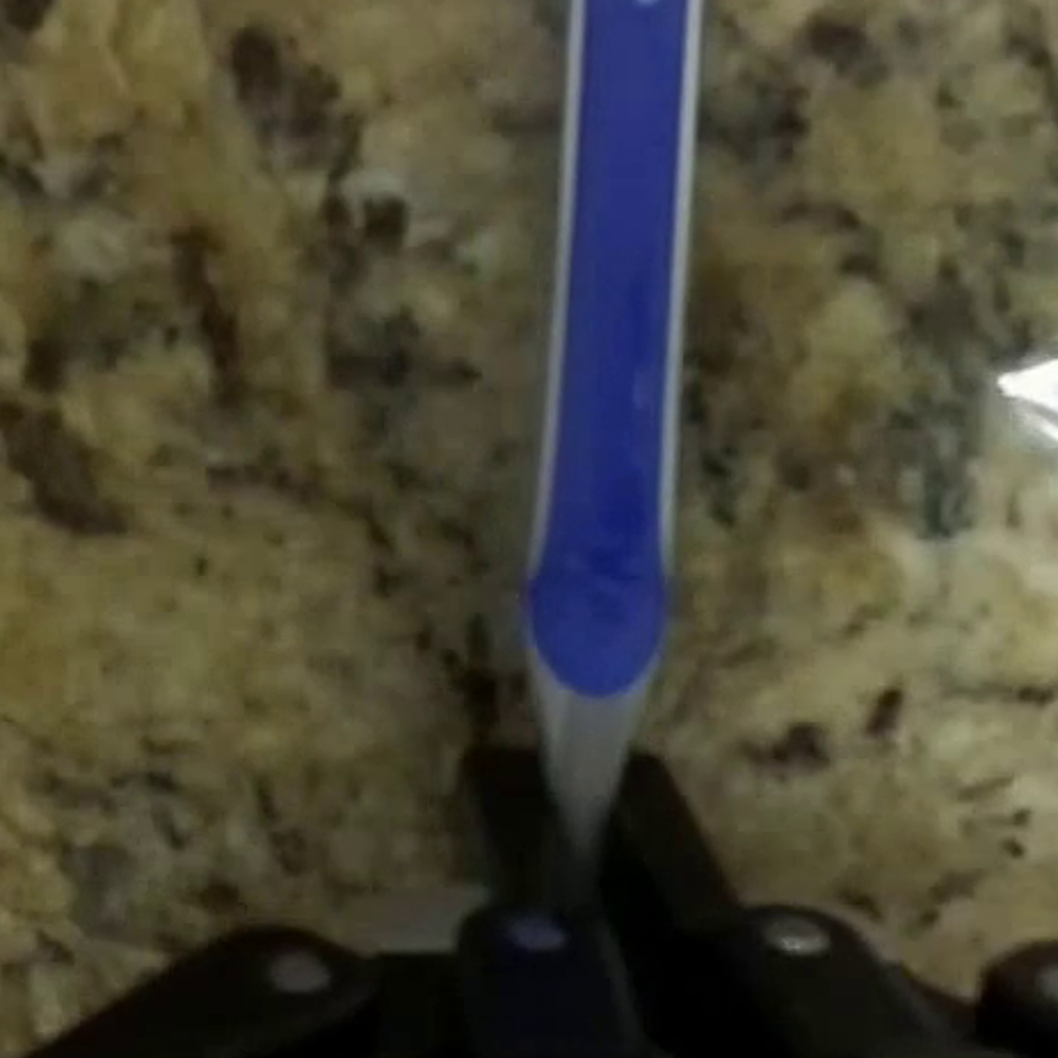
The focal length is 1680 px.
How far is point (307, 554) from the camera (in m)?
0.176
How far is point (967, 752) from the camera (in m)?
0.164
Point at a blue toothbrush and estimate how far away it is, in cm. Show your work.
Pixel: (611, 624)
Edge pixels: (551, 346), (676, 353)
Span in the image = √((676 - 551)² + (353 - 346)²) = 125 px
Actual span ≈ 1.1 cm
Distance from the camera = focal length · actual span / span in the image = 1680 · 1.1 / 125 = 14.8 cm
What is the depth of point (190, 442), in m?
0.177
